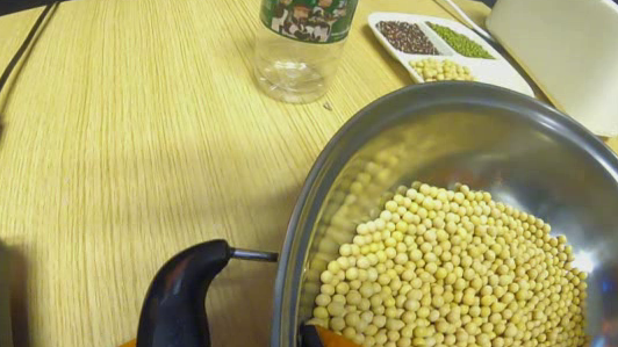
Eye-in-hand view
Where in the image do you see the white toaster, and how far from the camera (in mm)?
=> No white toaster visible
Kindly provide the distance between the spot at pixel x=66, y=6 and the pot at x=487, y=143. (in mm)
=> 425
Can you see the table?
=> Yes
